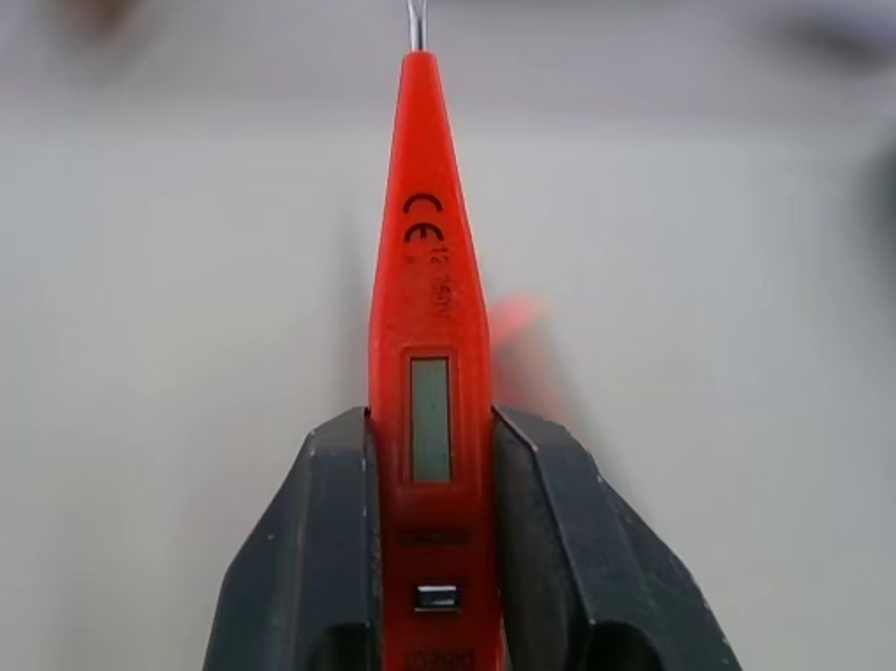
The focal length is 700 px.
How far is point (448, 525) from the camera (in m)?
0.09
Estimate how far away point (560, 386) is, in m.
0.17
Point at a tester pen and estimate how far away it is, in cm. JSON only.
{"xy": [426, 428], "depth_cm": 8.7}
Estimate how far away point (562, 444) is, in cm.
8.0
